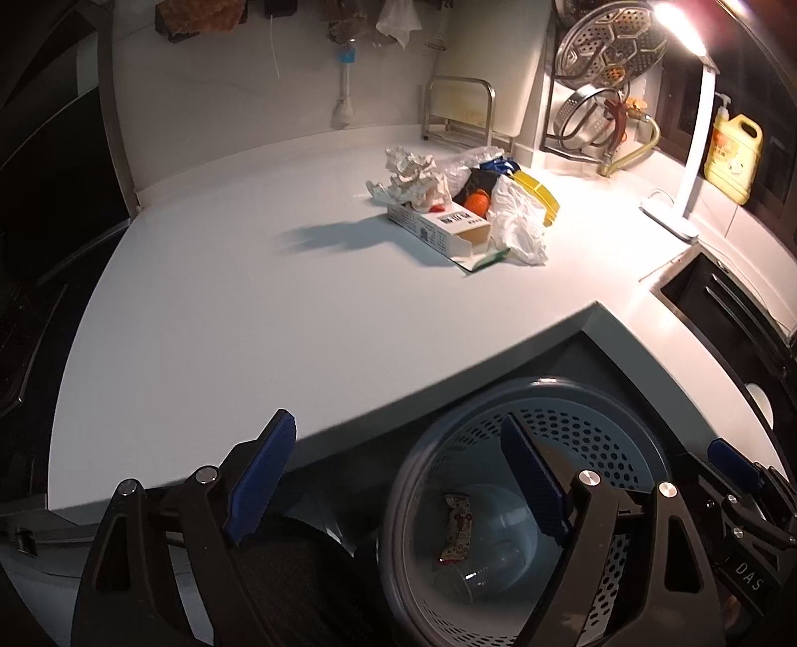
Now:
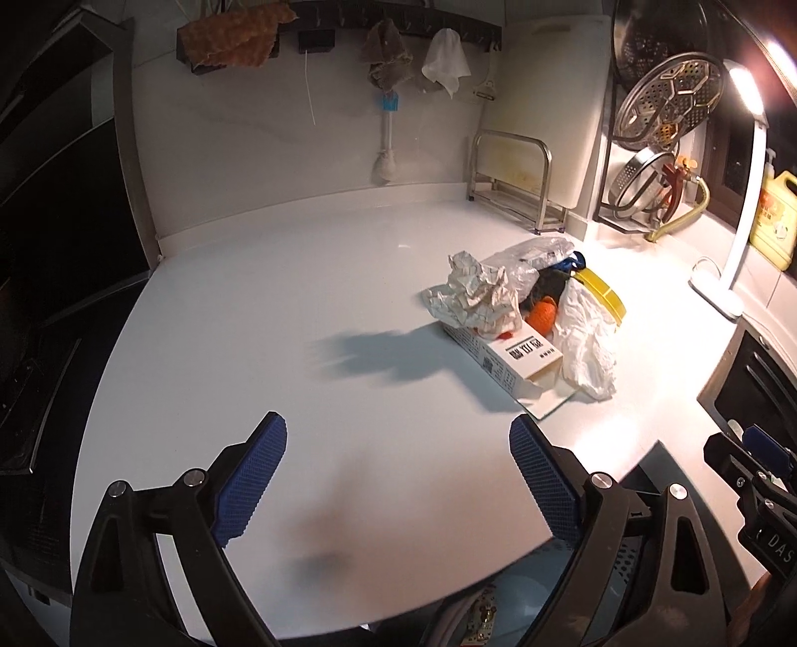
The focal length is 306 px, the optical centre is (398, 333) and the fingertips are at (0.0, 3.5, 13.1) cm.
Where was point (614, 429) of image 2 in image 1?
[547, 286]
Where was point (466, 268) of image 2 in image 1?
[399, 155]
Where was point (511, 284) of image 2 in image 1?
[441, 172]
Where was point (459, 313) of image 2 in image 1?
[395, 190]
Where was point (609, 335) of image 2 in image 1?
[538, 216]
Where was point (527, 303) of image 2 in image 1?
[462, 196]
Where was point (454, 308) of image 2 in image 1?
[391, 189]
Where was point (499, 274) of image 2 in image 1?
[427, 159]
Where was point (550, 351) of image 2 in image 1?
[478, 220]
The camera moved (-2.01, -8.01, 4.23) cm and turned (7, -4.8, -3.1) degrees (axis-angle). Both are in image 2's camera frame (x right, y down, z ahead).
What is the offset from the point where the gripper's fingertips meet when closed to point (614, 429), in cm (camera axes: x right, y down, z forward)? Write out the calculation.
In image 1: (547, 286)
Lens distortion: too large to triangulate
Depth by eye ~ 18.7 cm
Right of the camera ~ 17.0 cm
Down from the camera ~ 7.5 cm
From the fingertips = (right, down, depth) - fingertips = (17.0, 7.5, 18.7) - (0.0, 3.5, 13.1) = (17.0, 4.0, 5.6) cm
Between the fingers? no
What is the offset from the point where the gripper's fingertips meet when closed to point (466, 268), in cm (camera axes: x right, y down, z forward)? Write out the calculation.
In image 1: (399, 155)
Lens distortion: too large to triangulate
Depth by eye ~ 21.3 cm
Right of the camera ~ 4.9 cm
Down from the camera ~ -4.7 cm
From the fingertips = (right, down, depth) - fingertips = (4.9, -4.7, 21.3) - (0.0, 3.5, 13.1) = (4.9, -8.2, 8.2) cm
Between the fingers? no
